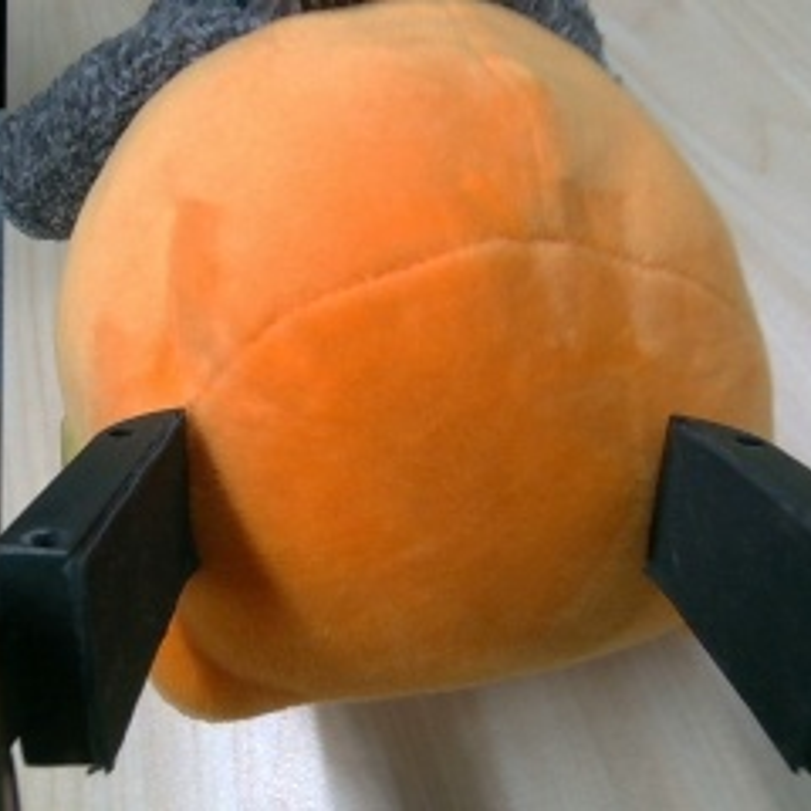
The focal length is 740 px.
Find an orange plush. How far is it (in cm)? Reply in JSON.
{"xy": [413, 339], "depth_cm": 8.4}
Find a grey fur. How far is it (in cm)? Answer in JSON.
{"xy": [123, 86], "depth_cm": 16.0}
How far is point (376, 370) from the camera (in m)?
0.084
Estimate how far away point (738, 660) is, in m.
0.080
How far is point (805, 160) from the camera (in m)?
0.213
